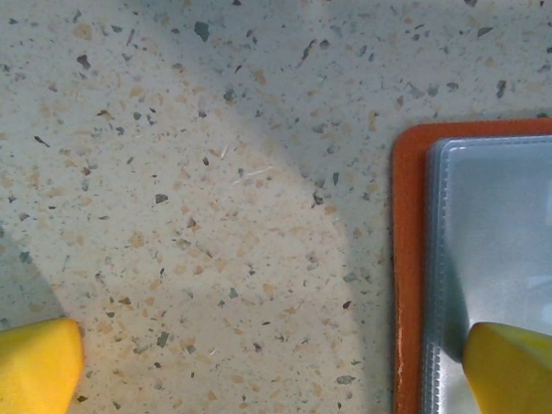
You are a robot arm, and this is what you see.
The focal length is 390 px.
### what depth is the point at (155, 373) at
Measure in mm. Roughly is fine.
97 mm

### What is the distance between the camera and the point at (253, 114), in mm? Roughly is fine.
91 mm

### Determine the distance from the point at (155, 373) to the point at (71, 64). Measure in mm. Roughly is fine.
77 mm

### The point at (116, 5) — depth, in mm? Roughly is fine.
85 mm

### Estimate depth: the point at (544, 148). Measure in mm. Roughly is fine.
96 mm

### camera to the point at (71, 64) distance pls
Measure in mm. Roughly is fine.
86 mm

